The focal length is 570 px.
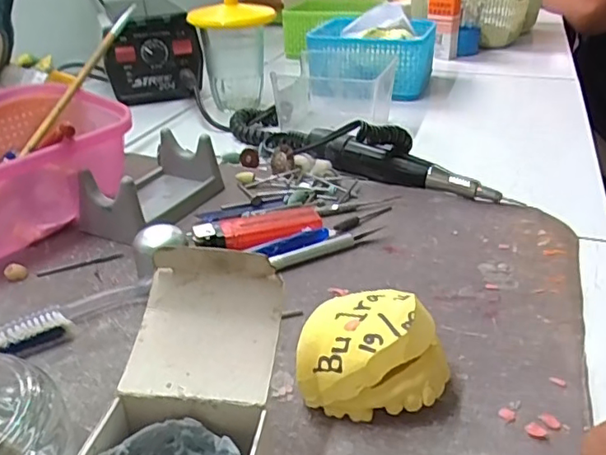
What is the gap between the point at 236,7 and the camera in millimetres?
553

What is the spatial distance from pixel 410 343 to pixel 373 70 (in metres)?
0.427

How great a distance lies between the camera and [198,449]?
199 mm

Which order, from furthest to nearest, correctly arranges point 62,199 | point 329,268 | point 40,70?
point 40,70 > point 62,199 > point 329,268

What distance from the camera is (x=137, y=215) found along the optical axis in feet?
1.163

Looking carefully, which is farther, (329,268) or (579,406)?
(329,268)

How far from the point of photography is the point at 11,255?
1.140 ft

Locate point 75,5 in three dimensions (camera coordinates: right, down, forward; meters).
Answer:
(-0.283, -0.276, 0.713)

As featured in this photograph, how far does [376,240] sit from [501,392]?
5.23 inches

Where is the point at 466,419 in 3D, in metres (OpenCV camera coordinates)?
(0.066, 0.077, 0.230)

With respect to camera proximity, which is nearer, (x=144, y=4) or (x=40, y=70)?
(x=40, y=70)

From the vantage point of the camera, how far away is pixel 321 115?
0.572 metres

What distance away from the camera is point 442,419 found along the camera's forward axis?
23.0cm

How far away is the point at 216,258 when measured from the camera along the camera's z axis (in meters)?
0.219

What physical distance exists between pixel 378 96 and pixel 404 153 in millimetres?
142

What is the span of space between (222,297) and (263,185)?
0.215 meters

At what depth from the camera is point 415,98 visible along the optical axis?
0.618 meters

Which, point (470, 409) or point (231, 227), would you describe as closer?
point (470, 409)

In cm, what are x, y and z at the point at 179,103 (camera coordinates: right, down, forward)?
(-13.4, -13.4, 62.1)

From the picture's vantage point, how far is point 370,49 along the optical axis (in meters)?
0.601

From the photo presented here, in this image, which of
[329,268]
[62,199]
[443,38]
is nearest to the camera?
[329,268]

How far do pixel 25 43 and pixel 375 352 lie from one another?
733mm

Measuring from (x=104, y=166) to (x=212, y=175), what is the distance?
74 millimetres
